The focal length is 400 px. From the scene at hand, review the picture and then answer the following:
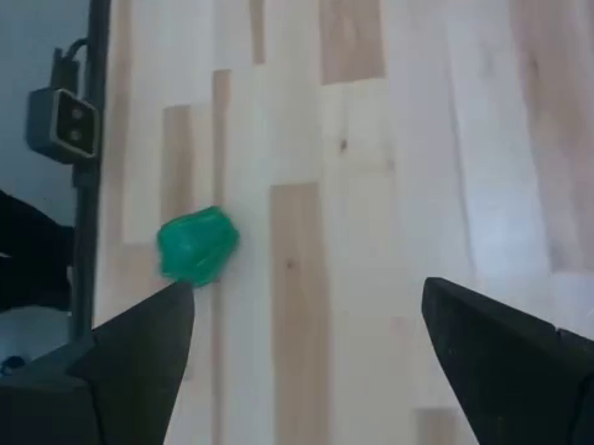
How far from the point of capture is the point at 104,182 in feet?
1.039

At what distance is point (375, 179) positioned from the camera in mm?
281

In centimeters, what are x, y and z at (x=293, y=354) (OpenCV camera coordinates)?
(-0.2, 8.8, 26.9)

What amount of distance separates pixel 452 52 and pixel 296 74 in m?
0.111

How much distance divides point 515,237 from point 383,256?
8.2 cm

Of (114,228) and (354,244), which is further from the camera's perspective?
(114,228)

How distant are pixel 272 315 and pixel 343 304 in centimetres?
4.9

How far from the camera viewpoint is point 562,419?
6.4 centimetres

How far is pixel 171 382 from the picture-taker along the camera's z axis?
0.284ft

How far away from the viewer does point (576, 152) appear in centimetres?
26.4

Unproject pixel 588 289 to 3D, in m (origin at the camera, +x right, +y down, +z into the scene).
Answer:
(0.173, 0.040, 0.248)

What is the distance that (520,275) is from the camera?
0.256 metres

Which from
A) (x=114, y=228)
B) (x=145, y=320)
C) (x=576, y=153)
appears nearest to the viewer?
(x=145, y=320)

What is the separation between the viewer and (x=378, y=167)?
0.283 m

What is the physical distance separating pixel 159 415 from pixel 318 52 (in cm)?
28.5

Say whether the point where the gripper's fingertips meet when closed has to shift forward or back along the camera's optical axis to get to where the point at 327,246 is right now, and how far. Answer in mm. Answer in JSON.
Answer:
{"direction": "forward", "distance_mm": 169}

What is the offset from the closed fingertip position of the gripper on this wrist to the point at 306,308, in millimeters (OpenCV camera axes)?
(2, 39, 163)

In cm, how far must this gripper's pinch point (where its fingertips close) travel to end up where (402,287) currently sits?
17.0

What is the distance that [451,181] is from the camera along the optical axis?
273mm

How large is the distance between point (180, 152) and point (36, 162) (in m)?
1.195

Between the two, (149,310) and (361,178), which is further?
(361,178)

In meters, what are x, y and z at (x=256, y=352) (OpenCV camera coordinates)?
(-0.028, 0.089, 0.273)

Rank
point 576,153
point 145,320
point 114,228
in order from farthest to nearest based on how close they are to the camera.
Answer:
point 114,228 → point 576,153 → point 145,320

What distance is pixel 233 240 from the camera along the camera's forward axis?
271mm

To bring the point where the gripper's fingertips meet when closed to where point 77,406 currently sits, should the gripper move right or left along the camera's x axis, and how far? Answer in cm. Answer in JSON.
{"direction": "left", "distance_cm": 3.4}

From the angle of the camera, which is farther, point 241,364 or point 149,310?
point 241,364
